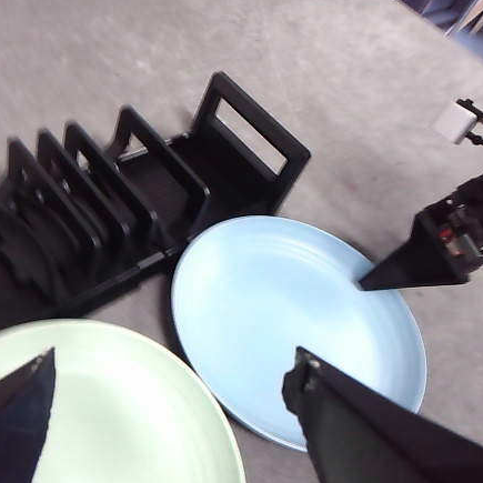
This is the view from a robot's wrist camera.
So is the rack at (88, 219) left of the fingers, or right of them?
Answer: Left!
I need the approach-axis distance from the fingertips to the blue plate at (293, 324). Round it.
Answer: It's 25 cm.
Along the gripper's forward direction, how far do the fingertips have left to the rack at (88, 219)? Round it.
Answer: That'd be 21 cm.
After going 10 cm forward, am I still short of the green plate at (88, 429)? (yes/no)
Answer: Yes.
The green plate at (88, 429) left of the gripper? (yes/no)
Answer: Yes.
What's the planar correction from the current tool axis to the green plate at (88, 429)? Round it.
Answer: The gripper should go 6 cm to the left and 14 cm down.
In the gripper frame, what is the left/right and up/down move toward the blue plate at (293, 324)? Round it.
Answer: In the gripper's own frame, pointing the fingers straight at the blue plate at (293, 324) calls for a shift of 10 cm to the right and 12 cm down.
